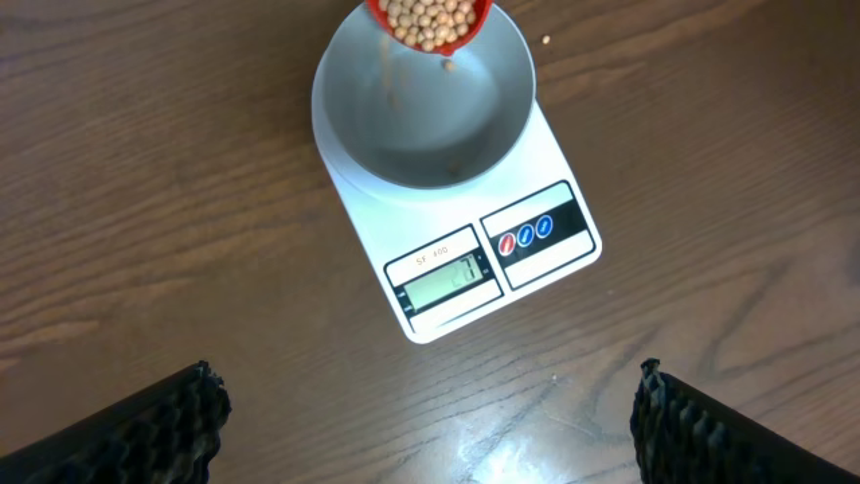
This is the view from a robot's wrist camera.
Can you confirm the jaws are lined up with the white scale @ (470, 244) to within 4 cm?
No
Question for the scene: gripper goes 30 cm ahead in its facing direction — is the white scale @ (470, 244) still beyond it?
No
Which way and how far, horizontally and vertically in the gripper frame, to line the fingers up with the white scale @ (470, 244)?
Right: 2.6 cm, down: 6.1 cm
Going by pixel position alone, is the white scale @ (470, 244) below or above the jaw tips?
Above
